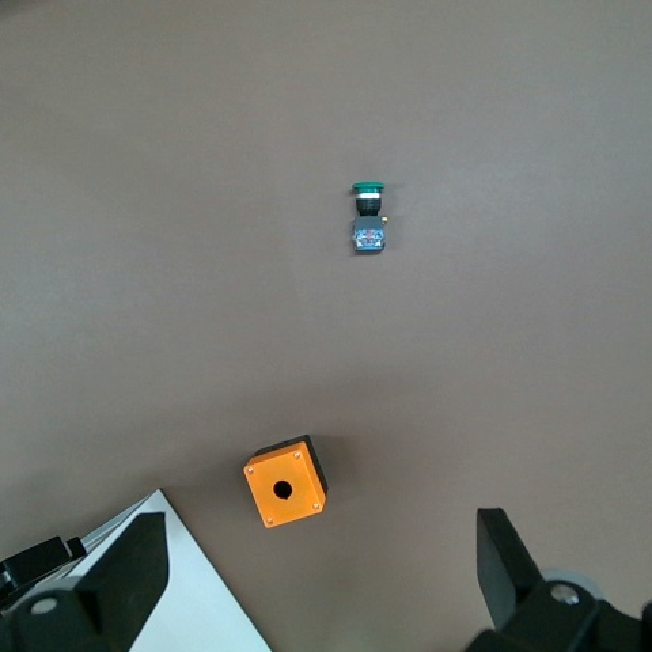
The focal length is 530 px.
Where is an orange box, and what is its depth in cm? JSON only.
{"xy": [283, 474], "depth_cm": 61.1}
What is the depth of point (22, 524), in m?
0.709
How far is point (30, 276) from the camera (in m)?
0.671
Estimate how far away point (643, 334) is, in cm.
62.3
